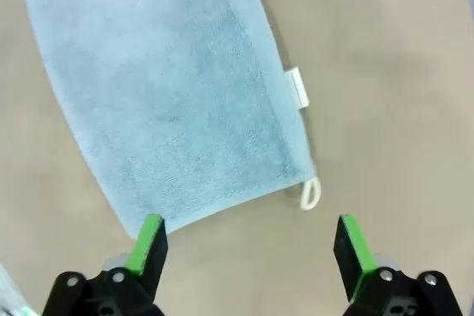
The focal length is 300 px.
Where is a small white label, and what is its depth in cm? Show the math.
Position in the image: (294, 77)
Edges: (291, 68), (304, 107)
Span in pixels = √((304 − 291)² + (107 − 68)²) = 41 px
Physical span ≈ 3.2 cm
Depth = focal length × physical span / span in pixels = 300 × 3.2 / 41 = 23.4 cm
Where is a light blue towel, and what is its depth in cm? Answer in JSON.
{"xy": [153, 31], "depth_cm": 21.0}
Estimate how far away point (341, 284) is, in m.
0.283
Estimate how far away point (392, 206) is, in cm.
26.2
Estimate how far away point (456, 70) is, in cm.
23.3
